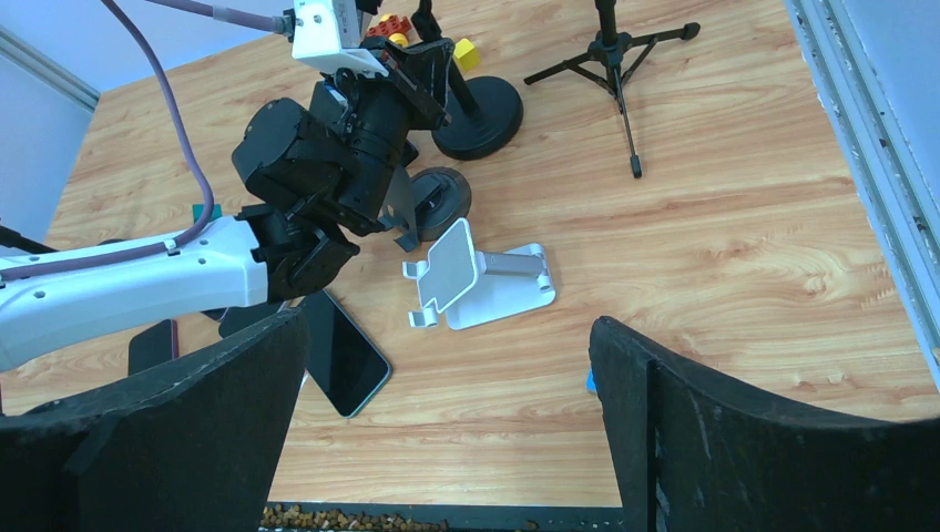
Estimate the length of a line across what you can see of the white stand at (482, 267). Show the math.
Actual size ~ 12.4 cm
Edges: (418, 285), (544, 251)
Apparent size = sqrt((544 - 418)**2 + (285 - 251)**2) = 131 px
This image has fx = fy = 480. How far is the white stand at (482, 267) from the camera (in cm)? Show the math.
Depth = focal length * actual size / apparent size = 480 * 12.4 / 131 = 45.4 cm
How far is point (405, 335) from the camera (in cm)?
49.1
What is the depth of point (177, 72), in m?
0.849
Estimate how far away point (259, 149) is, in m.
0.329
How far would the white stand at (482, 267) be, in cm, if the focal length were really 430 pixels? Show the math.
Depth = focal length * actual size / apparent size = 430 * 12.4 / 131 = 40.7 cm
